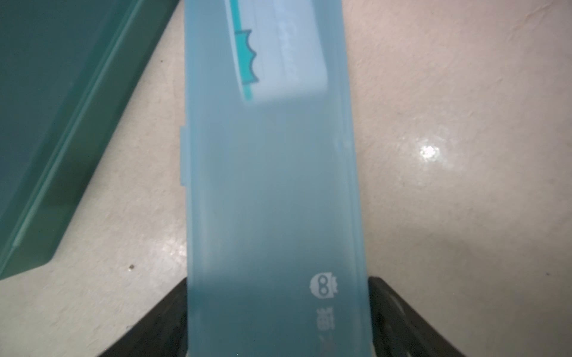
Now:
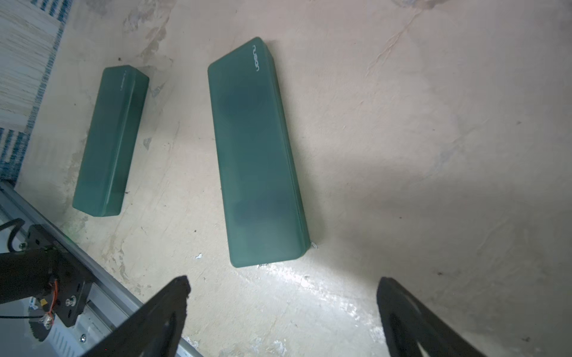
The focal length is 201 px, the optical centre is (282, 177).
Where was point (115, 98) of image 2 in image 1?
out of view
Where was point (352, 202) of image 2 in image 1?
[482, 241]
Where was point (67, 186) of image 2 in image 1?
out of view
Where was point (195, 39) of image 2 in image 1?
out of view
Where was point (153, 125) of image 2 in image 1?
out of view
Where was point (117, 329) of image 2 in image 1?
on the gripper
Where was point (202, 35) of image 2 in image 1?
out of view
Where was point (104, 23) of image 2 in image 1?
out of view
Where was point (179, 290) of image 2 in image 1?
on the gripper
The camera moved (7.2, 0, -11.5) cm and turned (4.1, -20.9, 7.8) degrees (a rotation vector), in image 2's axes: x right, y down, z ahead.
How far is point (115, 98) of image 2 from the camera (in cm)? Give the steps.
Same point in image 1: out of view, so can't triangulate
Depth ≈ 27.9 cm
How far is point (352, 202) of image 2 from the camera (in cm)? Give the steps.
Same point in image 1: (482, 241)
Lens distortion: small
With the camera's turn undone = (482, 241) rotated by (-4.1, 20.9, -7.8) degrees = (761, 255)
Shift in x = 761 - 352 = 409 px
Pixels from centre = 761 - 282 = 479 px
Depth = (focal length * move right - pixels from centre * move ahead) / shift = (201 * 7.2 - 479 * (-11.5)) / 409 = (1447.2 - (-5508.5)) / 409 = 6955.7 / 409 = 17.0 cm
